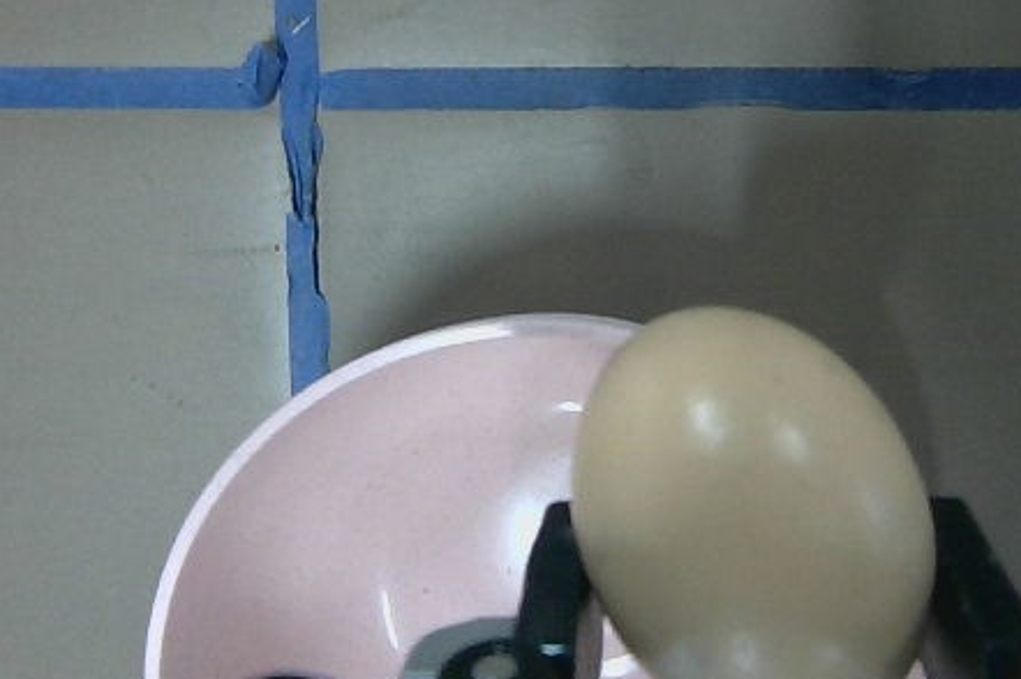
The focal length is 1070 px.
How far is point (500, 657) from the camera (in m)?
0.11
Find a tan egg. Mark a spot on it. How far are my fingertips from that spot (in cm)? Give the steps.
Where the fingertips would meet: pixel (752, 566), depth ≈ 16.0 cm
Tan egg: pixel (758, 534), depth ≈ 13.1 cm
Forward = object depth − fingertip depth = 13.1 − 16.0 = -2.9 cm
Right of the fingertips ≈ -0.2 cm
Down from the fingertips ≈ -1.4 cm
Distance = √(forward² + right² + down²) = √((-2.9)² + (-0.2)² + (-1.4)²) = 3.2 cm
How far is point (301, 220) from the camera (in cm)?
26.1
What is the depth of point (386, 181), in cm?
26.0
